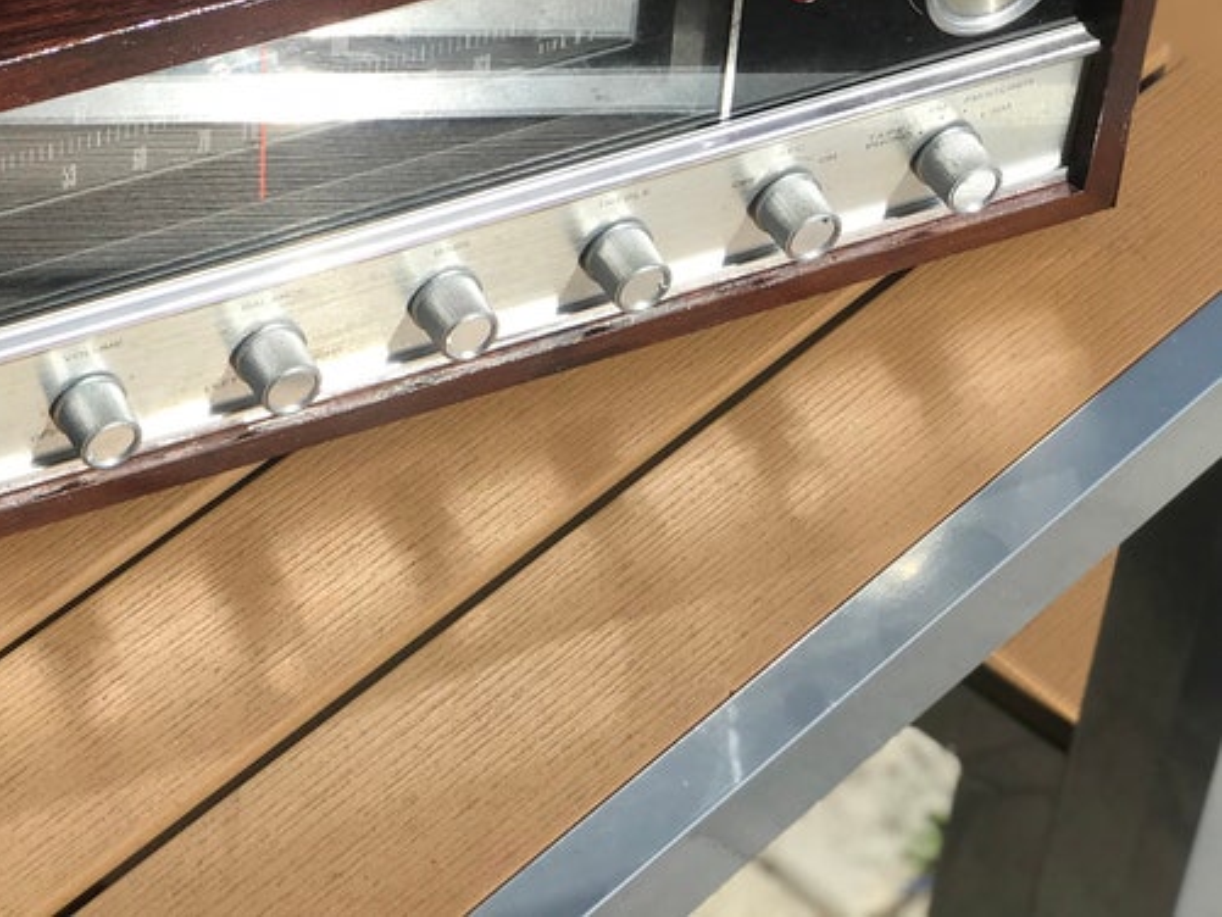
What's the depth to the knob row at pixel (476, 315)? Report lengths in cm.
around 108.0 cm
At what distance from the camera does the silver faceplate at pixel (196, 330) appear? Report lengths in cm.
around 106.6 cm
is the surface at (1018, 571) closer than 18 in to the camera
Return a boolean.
false
